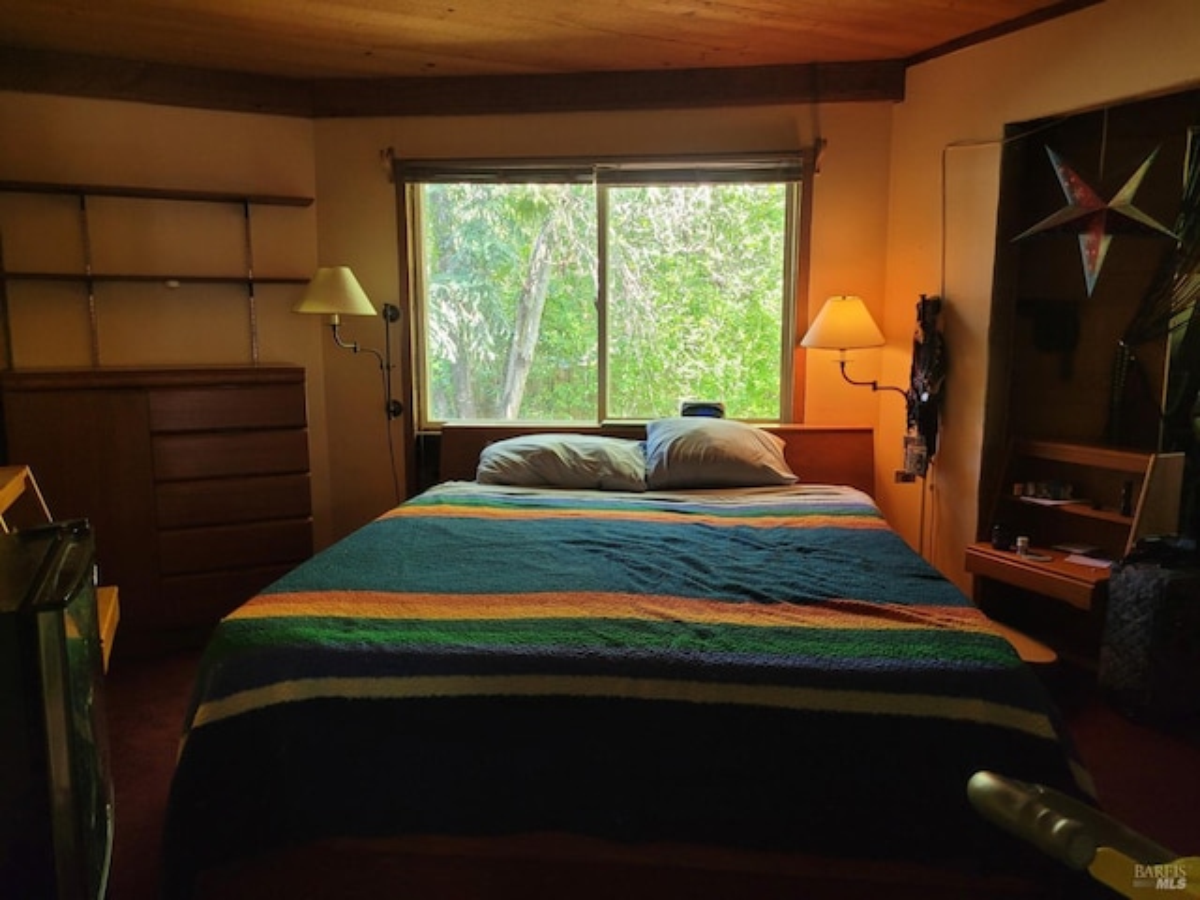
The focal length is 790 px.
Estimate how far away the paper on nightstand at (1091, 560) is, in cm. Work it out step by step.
Edges: (1066, 557), (1112, 565)
True size ≈ 15.8 cm
Size in pixels = √((1112 − 1066)² + (565 − 557)²) = 47 px
Distance from the camera = focal length × true size ÷ size in pixels = 790 × 15.8 ÷ 47 = 265.6 cm
